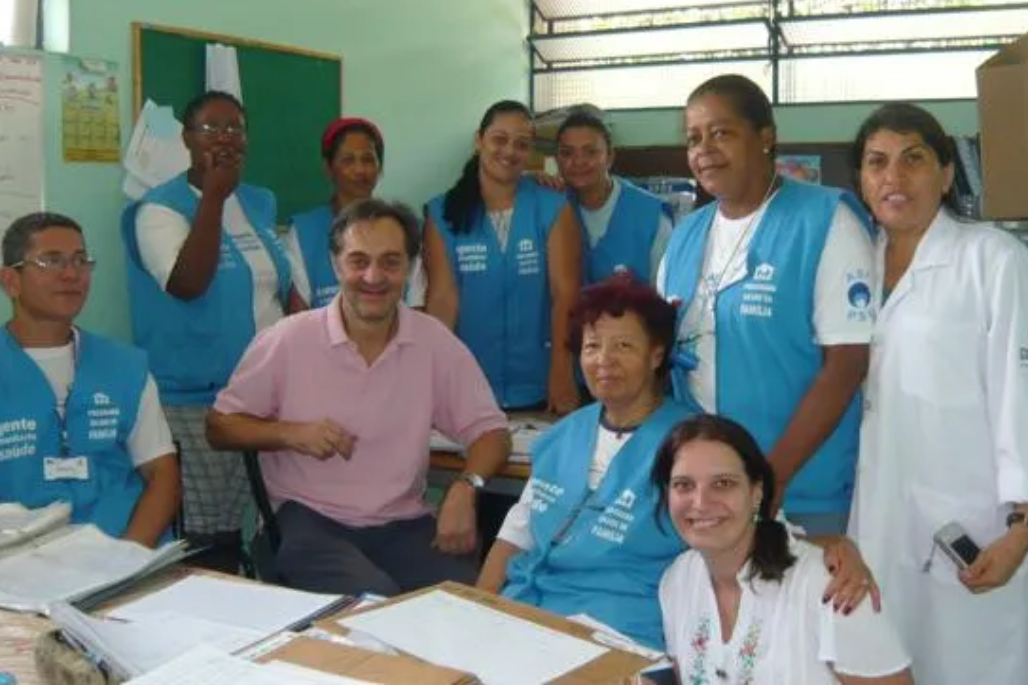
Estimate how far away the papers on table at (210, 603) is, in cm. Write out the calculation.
Edge pixels: (108, 614), (340, 598)
True span ≈ 36.7 cm
Span in the image = √((340 - 108)² + (614 - 598)²) = 233 px
Focal length ≈ 1150 px
Distance = focal length · true span / span in the image = 1150 · 36.7 / 233 = 181.1 cm
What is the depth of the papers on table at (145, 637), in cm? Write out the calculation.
Edge pixels: (50, 615), (266, 634)
True span ≈ 30.6 cm
Span in the image = √((266 - 50)² + (634 - 615)²) = 217 px
Distance = focal length · true span / span in the image = 1150 · 30.6 / 217 = 162.2 cm
